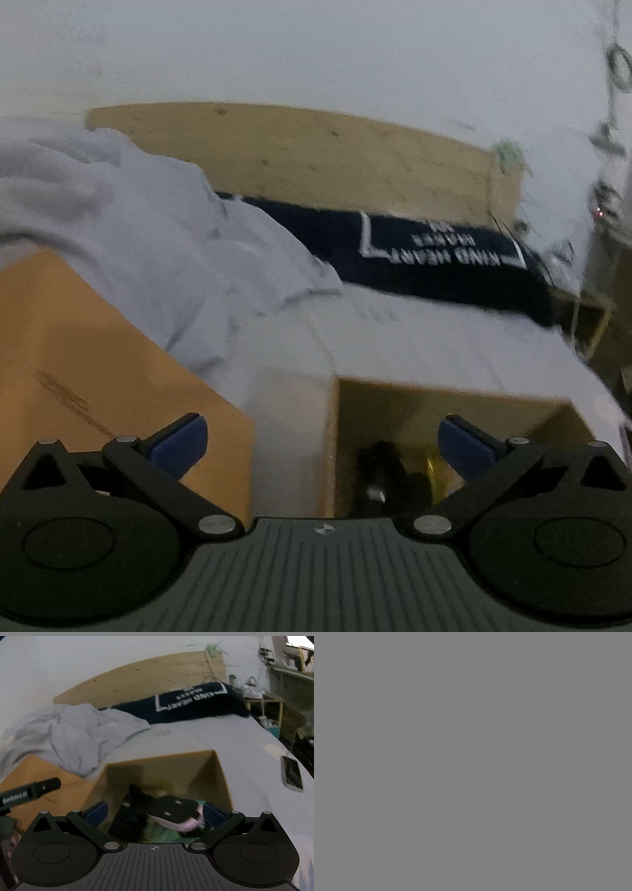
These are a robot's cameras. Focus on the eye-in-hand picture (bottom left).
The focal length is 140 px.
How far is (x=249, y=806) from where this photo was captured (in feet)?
0.96

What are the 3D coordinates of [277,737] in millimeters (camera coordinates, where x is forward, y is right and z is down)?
(836, 949, -238)

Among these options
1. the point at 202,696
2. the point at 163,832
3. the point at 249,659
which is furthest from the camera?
the point at 249,659

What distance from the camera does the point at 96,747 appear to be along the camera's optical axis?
604mm

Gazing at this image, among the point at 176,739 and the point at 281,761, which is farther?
the point at 176,739

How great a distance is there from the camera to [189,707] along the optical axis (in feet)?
2.43

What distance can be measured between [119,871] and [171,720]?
0.81 meters

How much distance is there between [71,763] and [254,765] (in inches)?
26.39

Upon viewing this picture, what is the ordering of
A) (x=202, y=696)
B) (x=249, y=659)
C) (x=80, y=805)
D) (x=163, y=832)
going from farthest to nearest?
(x=249, y=659) > (x=202, y=696) > (x=80, y=805) > (x=163, y=832)

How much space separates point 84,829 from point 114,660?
1193 mm

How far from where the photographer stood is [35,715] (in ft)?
1.98

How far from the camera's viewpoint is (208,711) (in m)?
0.71

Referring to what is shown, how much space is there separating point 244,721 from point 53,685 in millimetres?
1498

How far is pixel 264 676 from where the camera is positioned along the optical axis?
2.786ft

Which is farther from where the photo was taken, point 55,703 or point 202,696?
point 55,703

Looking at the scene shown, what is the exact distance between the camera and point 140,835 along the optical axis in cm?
29.7

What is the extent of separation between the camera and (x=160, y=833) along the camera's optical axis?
242 mm

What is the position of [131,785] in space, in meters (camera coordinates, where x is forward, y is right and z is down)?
(0.390, -0.062, 0.046)

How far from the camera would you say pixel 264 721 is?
2.803 feet

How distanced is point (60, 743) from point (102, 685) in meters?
0.68

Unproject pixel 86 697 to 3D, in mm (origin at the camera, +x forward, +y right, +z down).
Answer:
(1004, -551, -570)

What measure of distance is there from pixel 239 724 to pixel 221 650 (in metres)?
0.74

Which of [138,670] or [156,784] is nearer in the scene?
[156,784]
